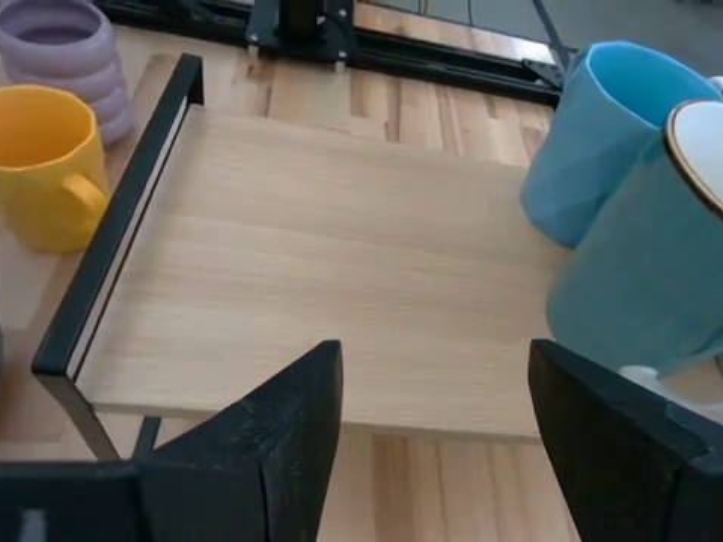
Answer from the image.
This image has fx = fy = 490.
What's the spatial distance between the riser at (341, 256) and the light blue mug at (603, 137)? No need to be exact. 0.15 meters.
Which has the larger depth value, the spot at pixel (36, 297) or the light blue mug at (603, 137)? The spot at pixel (36, 297).
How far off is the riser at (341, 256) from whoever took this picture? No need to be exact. 0.27 meters.
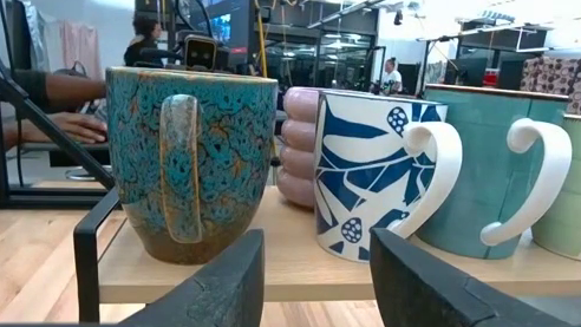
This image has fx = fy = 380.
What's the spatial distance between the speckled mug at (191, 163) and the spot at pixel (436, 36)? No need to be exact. 5.58 meters.
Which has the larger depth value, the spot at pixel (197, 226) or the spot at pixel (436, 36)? The spot at pixel (436, 36).
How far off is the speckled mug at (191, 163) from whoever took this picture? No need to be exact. 0.19 meters.
